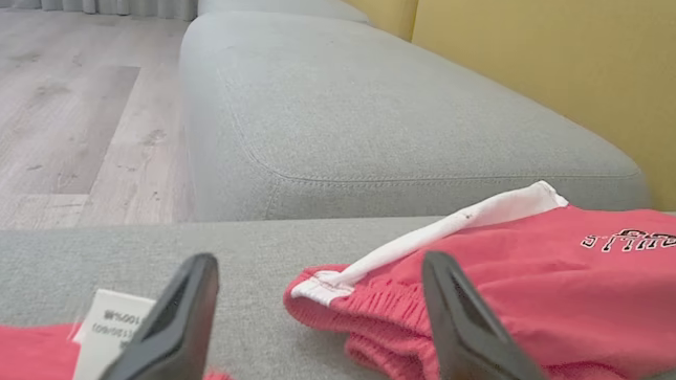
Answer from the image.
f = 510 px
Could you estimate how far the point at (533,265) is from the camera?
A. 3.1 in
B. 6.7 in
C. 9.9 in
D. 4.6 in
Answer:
C. 9.9 in
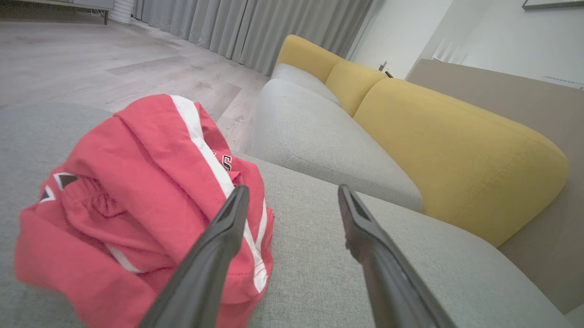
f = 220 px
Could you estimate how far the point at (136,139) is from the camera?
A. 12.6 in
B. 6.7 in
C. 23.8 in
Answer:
B. 6.7 in
